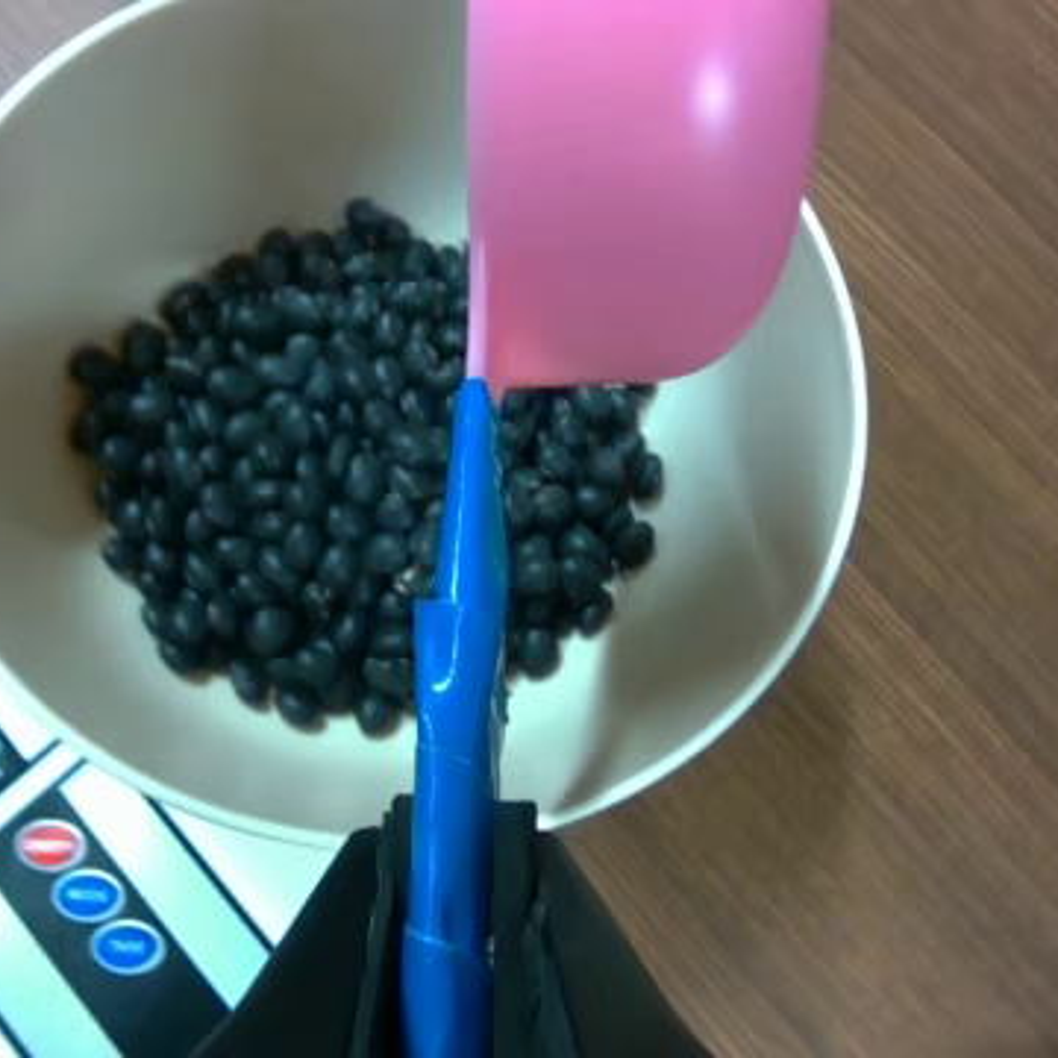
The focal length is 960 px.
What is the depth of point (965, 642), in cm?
26.7
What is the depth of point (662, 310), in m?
0.11
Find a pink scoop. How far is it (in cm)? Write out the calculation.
Position in the image: (642, 98)
Edge pixels: (471, 196), (803, 196)
Apparent size = 803 − 471 = 332 px
Physical size ≈ 3.7 cm
Distance = focal length × physical size ÷ apparent size = 960 × 3.7 ÷ 332 = 10.7 cm
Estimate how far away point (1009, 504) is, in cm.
28.0
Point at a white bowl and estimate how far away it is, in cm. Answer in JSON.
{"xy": [218, 116], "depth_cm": 20.1}
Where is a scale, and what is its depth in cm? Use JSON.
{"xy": [89, 912], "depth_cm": 21.0}
